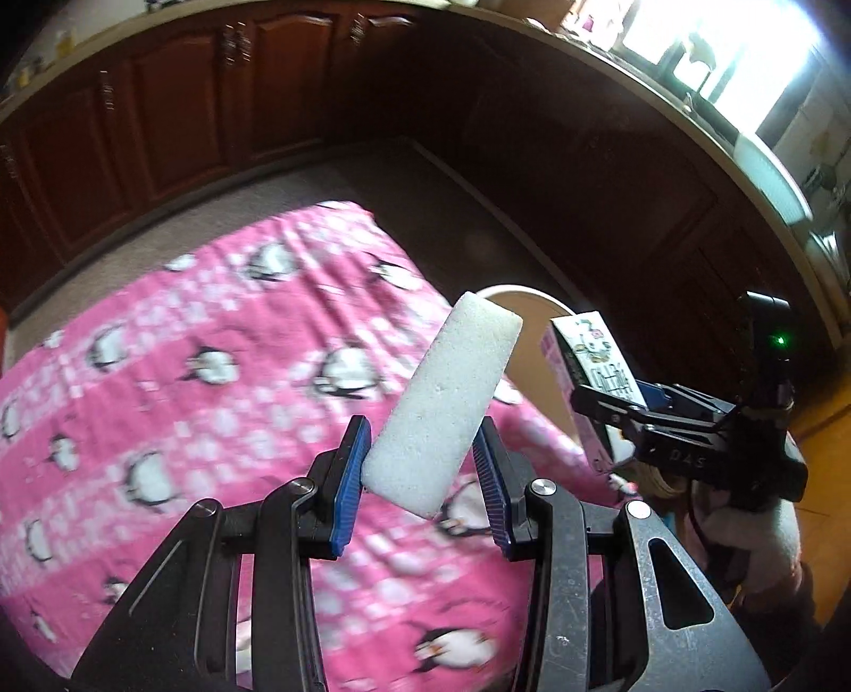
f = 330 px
Operator: Can I get the width of the white foam block at <444, 400>? No need to be exact.
Robot: about 0.03 m
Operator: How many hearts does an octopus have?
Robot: An octopus has three hearts.
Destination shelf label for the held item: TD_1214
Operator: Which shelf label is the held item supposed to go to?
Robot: The held item should go to the shelf labelled TD_1214.
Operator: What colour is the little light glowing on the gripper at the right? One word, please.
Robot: Green
Operator: Depth of the carton at <595, 367> from the viewer? No need to be exact.
Robot: about 0.20 m
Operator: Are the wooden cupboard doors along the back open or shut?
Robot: The cupboard doors are shut.
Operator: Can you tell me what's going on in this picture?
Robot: In a room with wooden cupboards, one gripper holds a pale block above a penguin-patterned cloth while another gripper on the right holds a small box.
